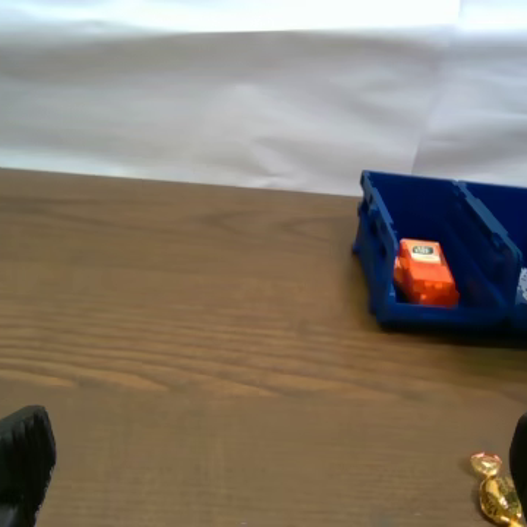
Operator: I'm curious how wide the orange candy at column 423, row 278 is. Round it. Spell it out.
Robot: Five centimetres.
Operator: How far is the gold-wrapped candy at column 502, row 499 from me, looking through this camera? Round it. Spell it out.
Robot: Twenty-six centimetres.
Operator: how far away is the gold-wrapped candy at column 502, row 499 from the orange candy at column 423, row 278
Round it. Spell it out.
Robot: Seventeen centimetres.
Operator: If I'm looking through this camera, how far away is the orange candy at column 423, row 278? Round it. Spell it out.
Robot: Thirty-nine centimetres.
